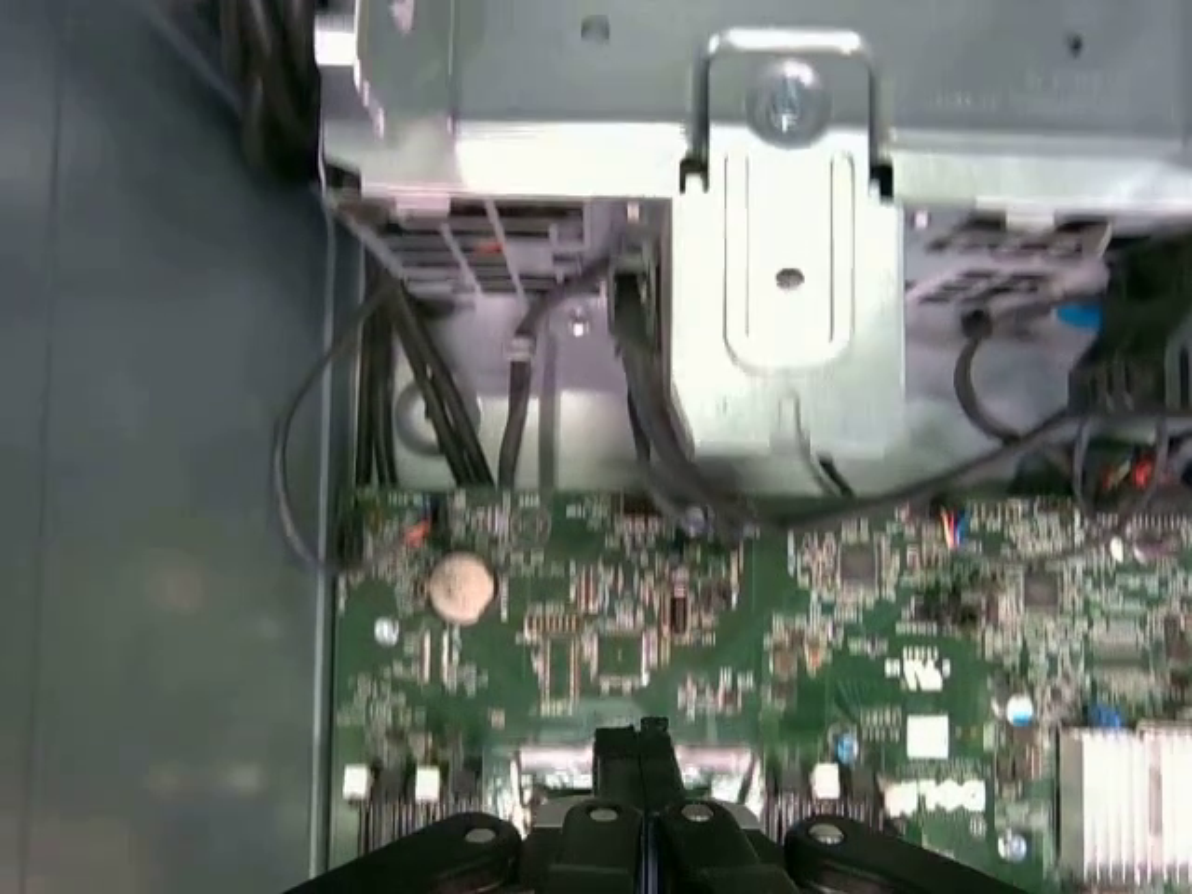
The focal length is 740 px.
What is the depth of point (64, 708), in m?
0.118
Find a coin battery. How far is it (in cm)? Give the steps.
Pixel: (460, 589)
Edge pixels: (439, 616), (482, 557)
Size in pixels = √((482 - 439)² + (616 - 557)²) = 73 px
Actual size ≈ 2.2 cm
Distance from the camera = focal length × actual size / size in pixels = 740 × 2.2 / 73 = 22.3 cm
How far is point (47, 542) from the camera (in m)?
0.114
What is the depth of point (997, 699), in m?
0.229
